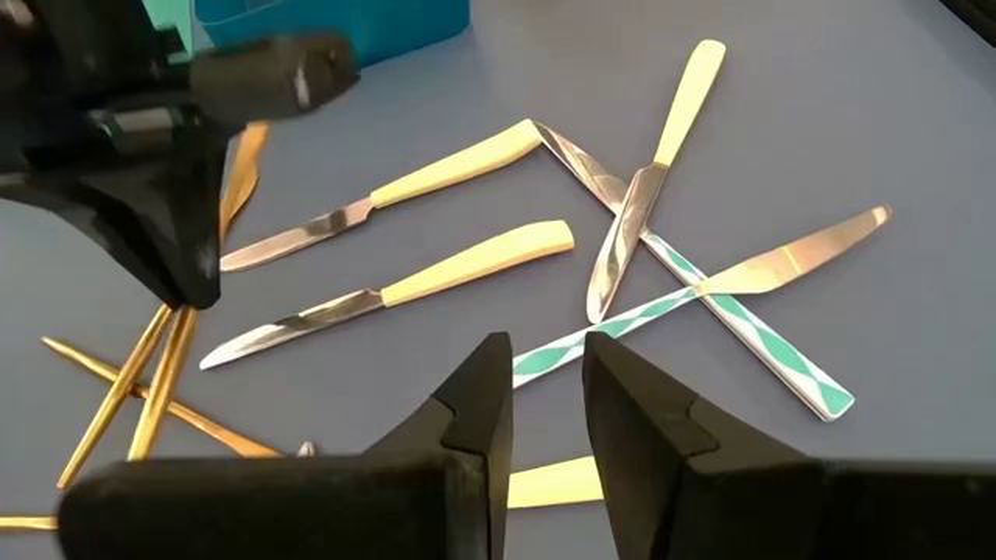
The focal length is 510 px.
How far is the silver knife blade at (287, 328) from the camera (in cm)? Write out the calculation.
True span ~ 10.4 cm
Edge pixels: (204, 358), (380, 295)
Apparent span = sqrt((380 - 204)**2 + (358 - 295)**2) = 187 px
Distance = focal length * true span / apparent span = 510 * 10.4 / 187 = 28.4 cm
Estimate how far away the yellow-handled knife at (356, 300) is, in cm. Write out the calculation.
True span ~ 20.5 cm
Edge pixels: (220, 345), (569, 230)
Apparent span = sqrt((569 - 220)**2 + (345 - 230)**2) = 367 px
Distance = focal length * true span / apparent span = 510 * 20.5 / 367 = 28.5 cm
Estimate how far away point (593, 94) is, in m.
0.336
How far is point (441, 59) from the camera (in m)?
0.370
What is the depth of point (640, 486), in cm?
7.4
